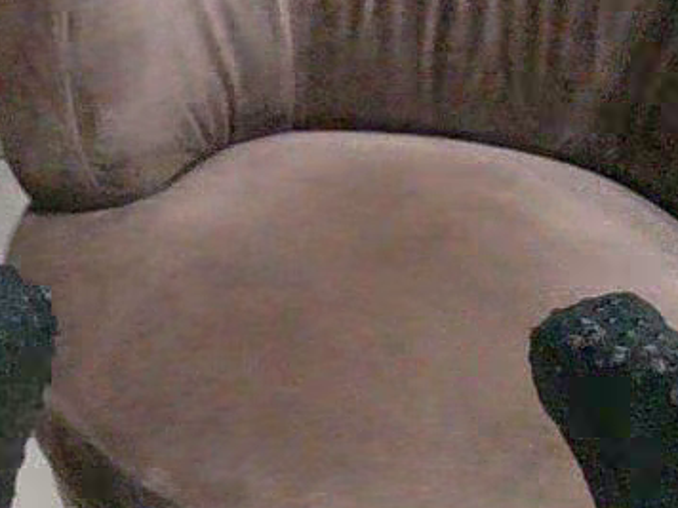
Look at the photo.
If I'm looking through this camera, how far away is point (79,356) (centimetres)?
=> Around 59 cm
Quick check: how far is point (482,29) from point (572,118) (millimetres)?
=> Around 137 mm
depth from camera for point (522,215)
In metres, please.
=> Around 0.76 m
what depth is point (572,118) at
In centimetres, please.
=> Around 87 cm
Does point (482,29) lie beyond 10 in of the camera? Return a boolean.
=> True
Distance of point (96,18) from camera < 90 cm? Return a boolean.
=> True
